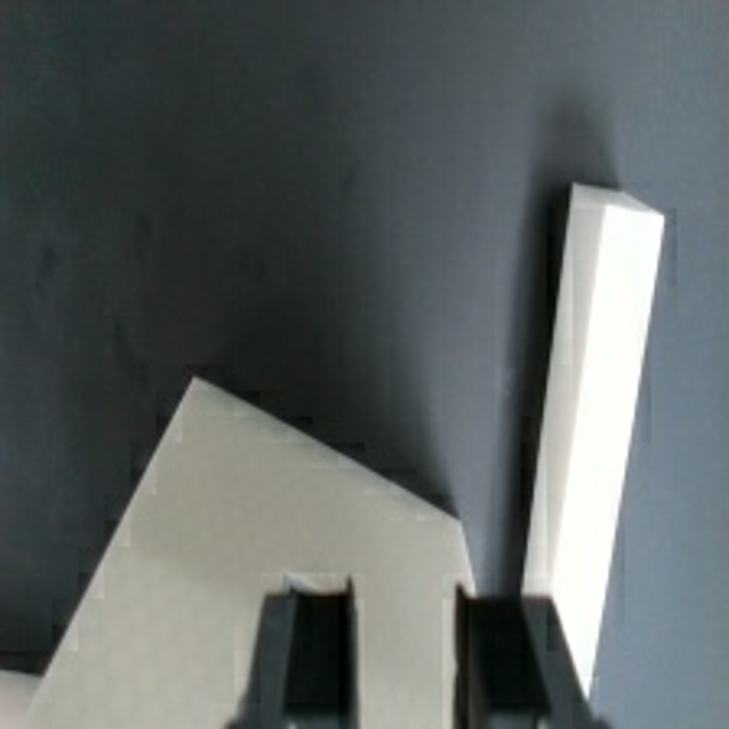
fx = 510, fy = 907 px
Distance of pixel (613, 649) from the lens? approx. 24.1 cm
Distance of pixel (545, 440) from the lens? approx. 21.7 cm
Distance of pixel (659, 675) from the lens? approx. 24.5 cm
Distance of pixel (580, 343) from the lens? approx. 18.7 cm
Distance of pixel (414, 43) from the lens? approx. 19.3 cm
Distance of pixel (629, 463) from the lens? approx. 22.4 cm
